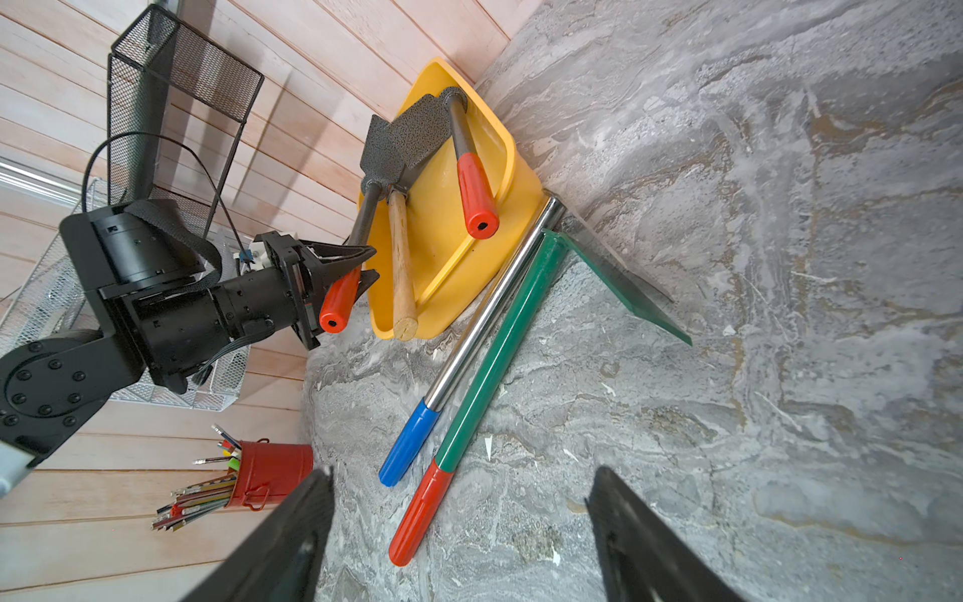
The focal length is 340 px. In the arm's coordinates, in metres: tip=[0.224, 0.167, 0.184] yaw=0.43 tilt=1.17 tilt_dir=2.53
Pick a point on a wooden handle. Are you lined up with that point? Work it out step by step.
Wooden handle: pixel (406, 316)
Where the gripper would land if lowered vertically: (699, 483)
Offset right in the image ~ -0.172 m
Offset up in the image ~ 0.124 m
Image right, in the arm's axes = (cos(yaw), sin(yaw)) = (cos(0.43), sin(0.43)) = (0.909, 0.417)
Image up, in the arm's axes = (-sin(yaw), cos(yaw)) = (-0.417, 0.909)
Move = offset right * image right + offset up * image up = -0.172 * (0.909, 0.417) + 0.124 * (-0.417, 0.909) = (-0.208, 0.041) m
Target = tip + move = (0.224, 0.167) + (-0.208, 0.041) = (0.016, 0.208) m
Length of the move = sqrt((-0.208)**2 + 0.041**2) = 0.212 m
Lined up (within 0.02 m)? 0.212 >= 0.02, so no
